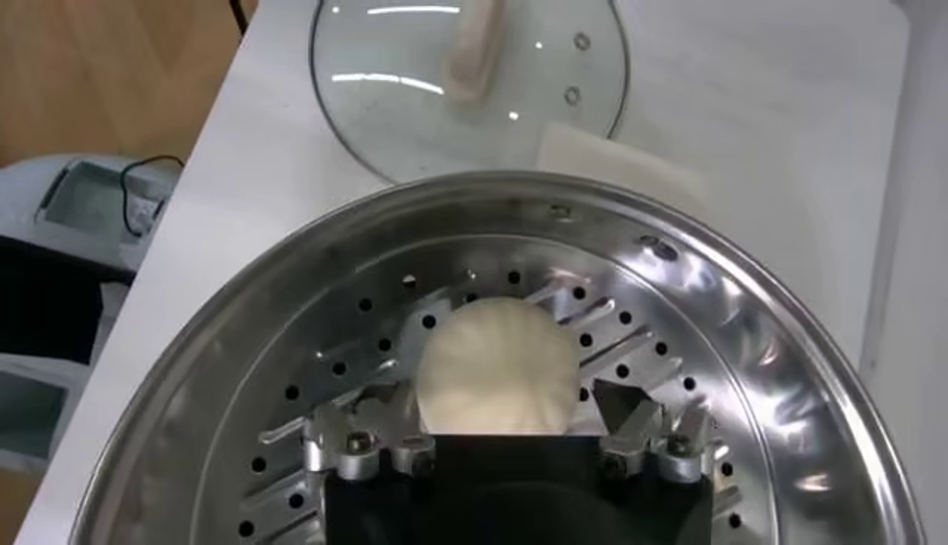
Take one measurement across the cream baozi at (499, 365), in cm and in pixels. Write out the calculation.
Physical size ≈ 7.6 cm
Endpoints: (418, 365), (578, 365)
Apparent size = 578 − 418 = 160 px
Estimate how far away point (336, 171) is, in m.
0.413
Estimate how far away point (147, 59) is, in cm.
117.6
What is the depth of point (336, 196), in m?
0.409
